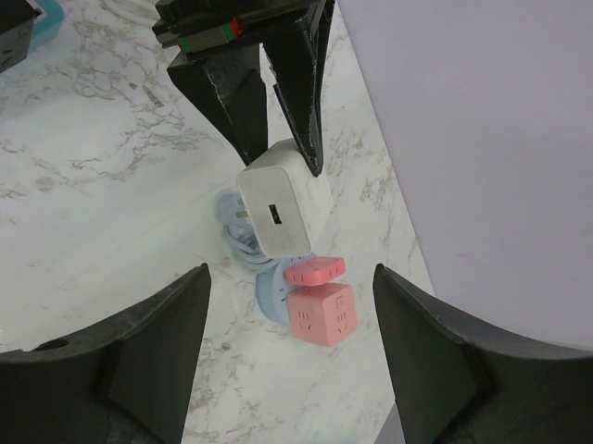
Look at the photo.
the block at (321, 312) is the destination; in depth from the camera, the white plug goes farther
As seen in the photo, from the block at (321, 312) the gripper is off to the left.
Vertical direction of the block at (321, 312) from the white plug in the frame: down
